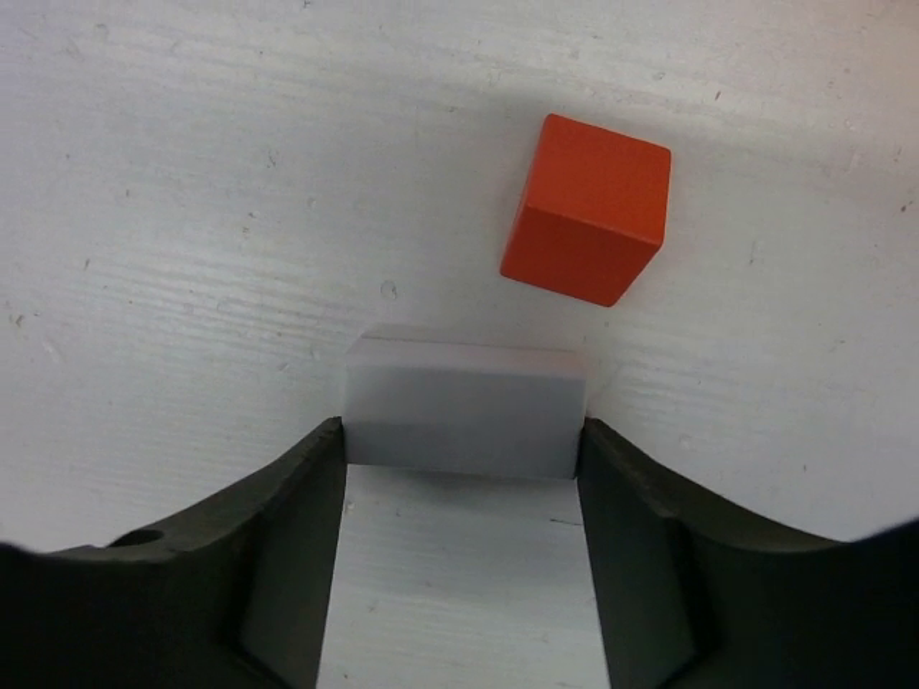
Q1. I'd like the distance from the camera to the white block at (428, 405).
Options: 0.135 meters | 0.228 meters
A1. 0.135 meters

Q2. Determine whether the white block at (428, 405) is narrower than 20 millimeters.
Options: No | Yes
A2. No

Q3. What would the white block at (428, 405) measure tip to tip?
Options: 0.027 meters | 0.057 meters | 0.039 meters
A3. 0.057 meters

